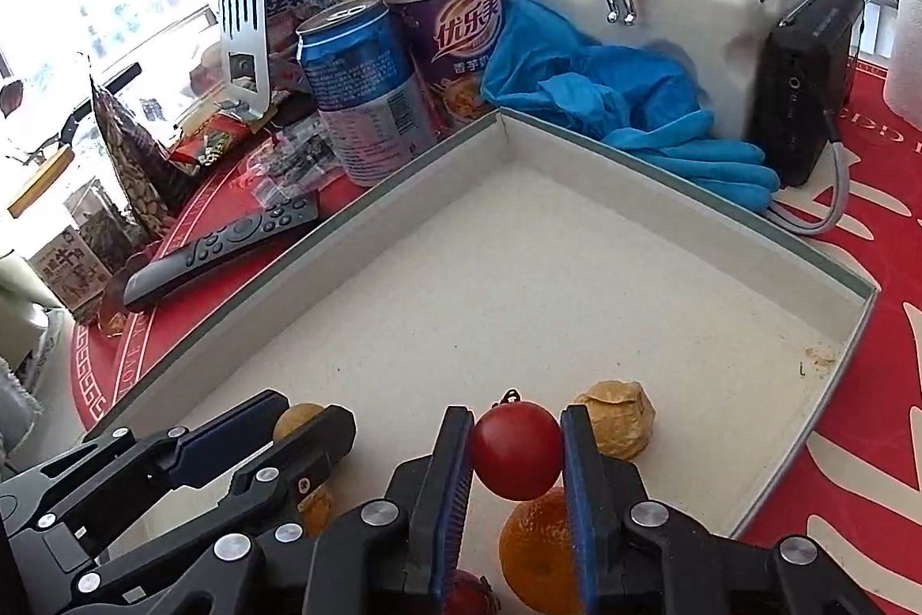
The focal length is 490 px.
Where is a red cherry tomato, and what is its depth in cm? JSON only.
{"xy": [516, 438], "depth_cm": 10.8}
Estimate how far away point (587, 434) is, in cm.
10.3
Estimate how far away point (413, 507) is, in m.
0.082
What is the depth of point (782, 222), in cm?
21.2
